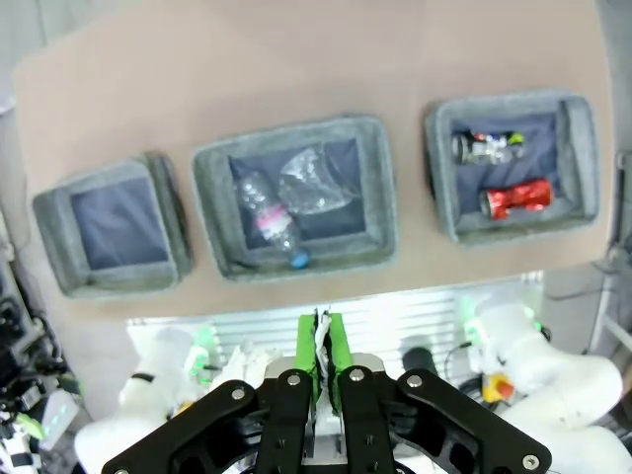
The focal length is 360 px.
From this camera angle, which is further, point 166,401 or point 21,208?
point 21,208

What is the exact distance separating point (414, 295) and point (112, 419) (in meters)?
0.695

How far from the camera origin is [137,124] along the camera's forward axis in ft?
1.825

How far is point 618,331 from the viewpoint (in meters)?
1.382

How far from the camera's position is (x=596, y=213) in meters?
0.477

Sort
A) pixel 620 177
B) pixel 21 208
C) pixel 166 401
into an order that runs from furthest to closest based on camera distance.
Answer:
pixel 21 208 > pixel 620 177 > pixel 166 401

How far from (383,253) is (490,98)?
291mm

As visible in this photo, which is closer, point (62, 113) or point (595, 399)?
point (595, 399)

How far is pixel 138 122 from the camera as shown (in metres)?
0.555

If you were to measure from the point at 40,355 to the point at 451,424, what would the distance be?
8.777 feet

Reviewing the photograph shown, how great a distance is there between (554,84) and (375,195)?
39.3cm

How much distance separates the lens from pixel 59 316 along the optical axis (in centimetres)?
179.0

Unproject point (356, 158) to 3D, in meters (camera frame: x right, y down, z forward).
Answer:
(0.068, -0.136, 0.556)

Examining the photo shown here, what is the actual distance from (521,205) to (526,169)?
7.1 cm

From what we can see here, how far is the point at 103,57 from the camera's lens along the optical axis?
0.513 m

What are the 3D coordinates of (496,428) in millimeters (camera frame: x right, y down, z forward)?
(47, 47, 76)

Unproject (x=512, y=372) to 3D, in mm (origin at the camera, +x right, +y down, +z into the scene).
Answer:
(391, 251, 607)

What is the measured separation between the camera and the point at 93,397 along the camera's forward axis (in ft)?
6.630

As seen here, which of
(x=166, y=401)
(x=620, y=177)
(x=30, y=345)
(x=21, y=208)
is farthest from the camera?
(x=30, y=345)

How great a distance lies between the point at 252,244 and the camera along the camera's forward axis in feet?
2.013

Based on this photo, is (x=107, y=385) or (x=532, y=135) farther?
(x=107, y=385)

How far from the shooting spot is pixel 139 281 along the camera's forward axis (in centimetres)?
61.5

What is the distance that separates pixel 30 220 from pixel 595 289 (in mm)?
3157
